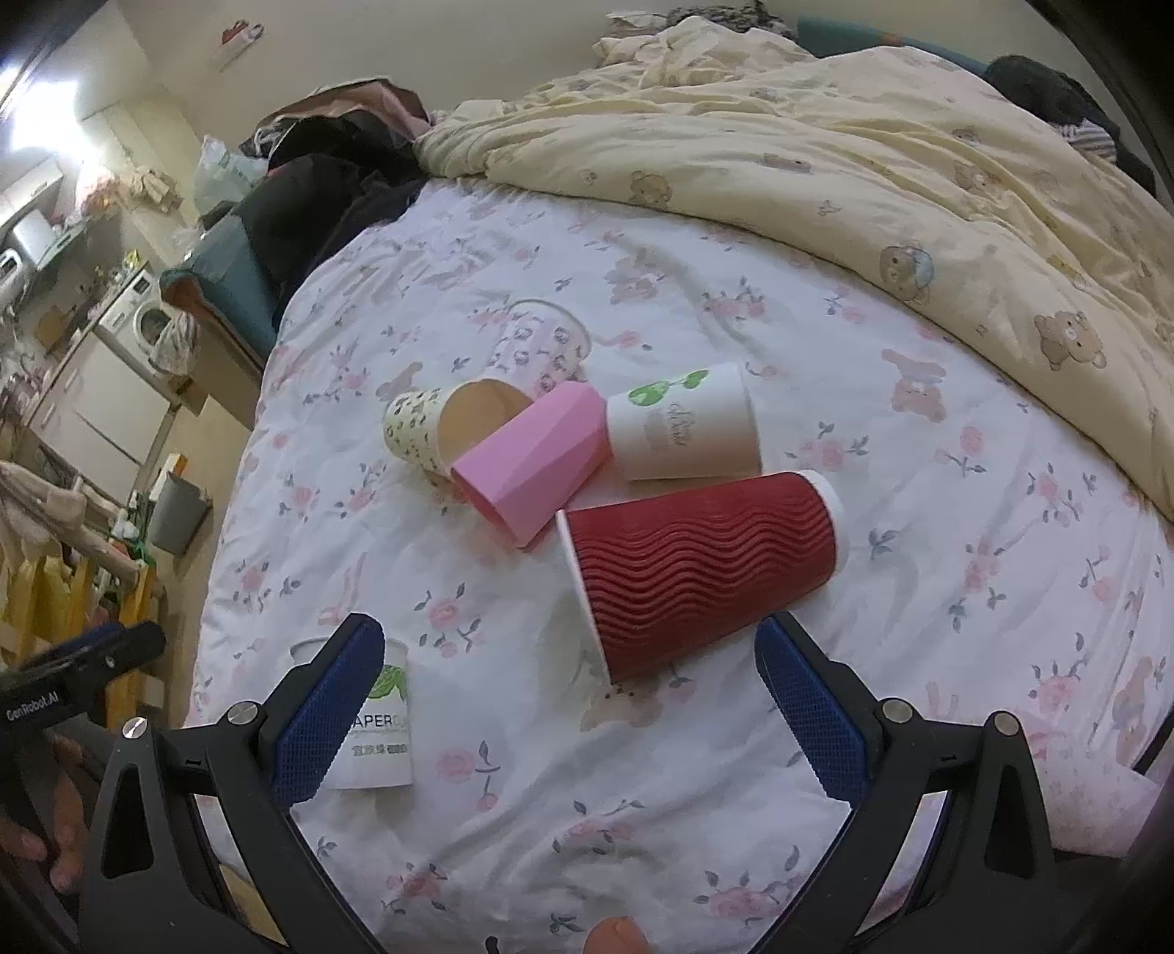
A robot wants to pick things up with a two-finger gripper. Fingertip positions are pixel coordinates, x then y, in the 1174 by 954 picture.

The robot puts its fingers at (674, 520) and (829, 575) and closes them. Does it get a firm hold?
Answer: No

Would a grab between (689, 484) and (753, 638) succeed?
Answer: Yes

